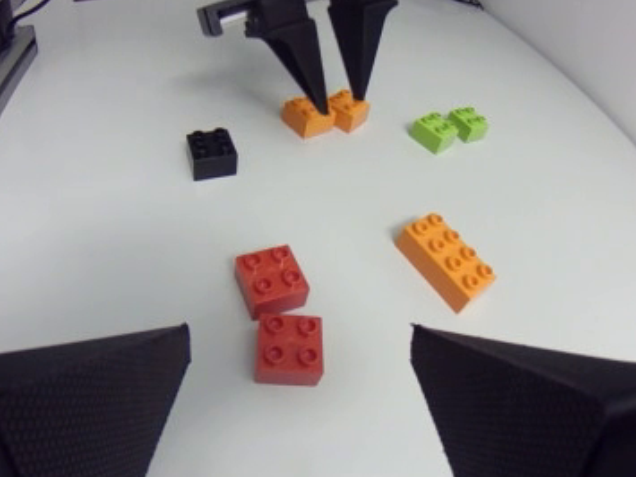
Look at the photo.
Sweeping your eyes right to left across the picture, which one do you see second, the black brick at pixel [212, 151] or the long orange brick at pixel [446, 260]? The black brick
To move the long orange brick at pixel [446, 260] toward the middle of the image, do I slide it right or left? Left
If the photo is revealed on screen with an upward wipe, which of the long orange brick at pixel [446, 260] or the black brick at pixel [212, 151] shows up first? The long orange brick
